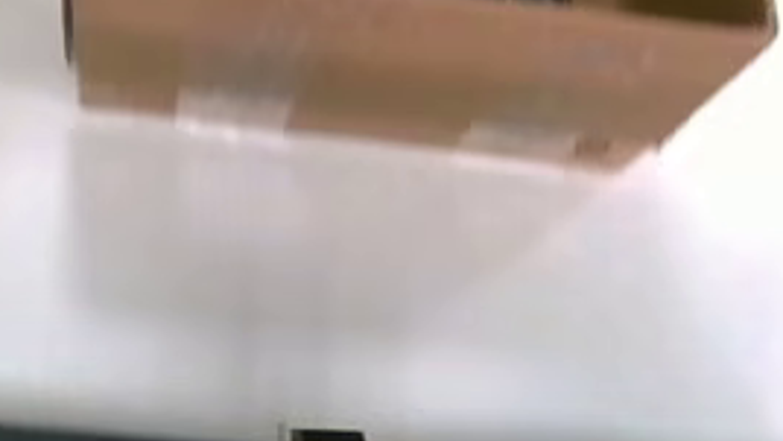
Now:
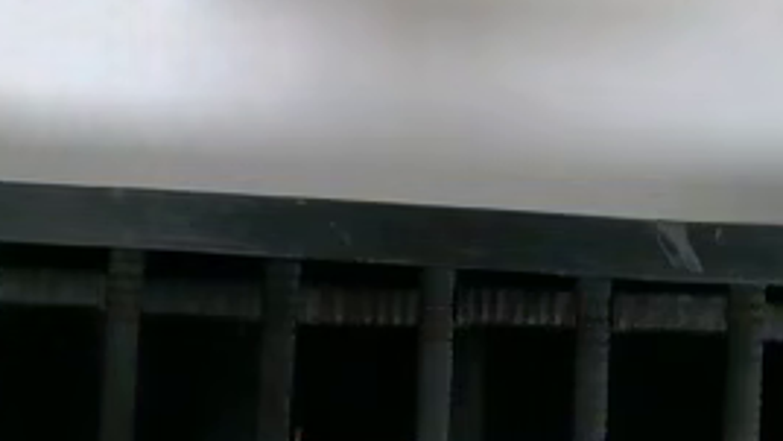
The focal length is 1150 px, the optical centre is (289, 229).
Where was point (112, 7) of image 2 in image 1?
[1, 311]
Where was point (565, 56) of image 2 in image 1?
[323, 355]
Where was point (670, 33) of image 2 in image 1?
[396, 340]
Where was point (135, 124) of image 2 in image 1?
[13, 396]
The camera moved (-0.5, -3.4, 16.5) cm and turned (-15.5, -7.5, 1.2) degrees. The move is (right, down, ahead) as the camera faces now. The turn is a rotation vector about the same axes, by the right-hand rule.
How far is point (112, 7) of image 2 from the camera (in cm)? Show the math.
Match in image 1: (1, 311)
Lens distortion: small
Without the rotation = (1, 311) rotated by (15.5, 7.5, -1.2) degrees = (153, 3)
Disparity in x = 153 - 112 = 41 px
Pixels from centre = 153 - 289 = -136 px
Depth = (focal length * move right - pixels from centre * move ahead) / disparity = (1150 * (-0.5) - (-136) * 16.5) / 41 = (-575 - (-2244)) / 41 = 1669 / 41 = 40.7 cm
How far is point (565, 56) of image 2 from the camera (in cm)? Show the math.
Match in image 1: (323, 355)
Lens distortion: small
Without the rotation = (323, 355) rotated by (15.5, 7.5, -1.2) degrees = (476, 39)
Disparity in x = 476 - 565 = -89 px
Pixels from centre = 476 - 289 = 187 px
Depth = (focal length * move right - pixels from centre * move ahead) / disparity = (1150 * (-0.5) - 187 * 16.5) / (-89) = (-575 - 3085.5) / (-89) = -3660.5 / (-89) = 41.1 cm
